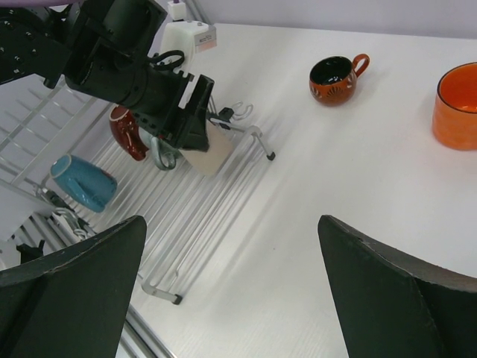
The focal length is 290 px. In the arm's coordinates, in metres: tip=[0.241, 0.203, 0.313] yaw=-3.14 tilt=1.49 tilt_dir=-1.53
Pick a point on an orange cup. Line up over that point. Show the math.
Orange cup: pixel (455, 121)
Where the gripper would land: (319, 321)
Offset right in the image ≈ 0.218 m
Offset up in the image ≈ 0.212 m
Image right, in the arm's axes = (cos(yaw), sin(yaw)) = (cos(-3.14), sin(-3.14)) = (-1.000, -0.002)
Image up, in the arm's axes = (-sin(yaw), cos(yaw)) = (0.002, -1.000)
Move = offset right · image right + offset up · image up = 0.218 · (-1.000, -0.002) + 0.212 · (0.002, -1.000) = (-0.218, -0.212) m
New position = tip + move = (0.241, 0.203) + (-0.218, -0.212) = (0.023, -0.009) m
Length of the move = √((-0.218)² + (-0.212)²) = 0.304 m
Already lined up (within 0.02 m)? 0.304 ≥ 0.02, so no
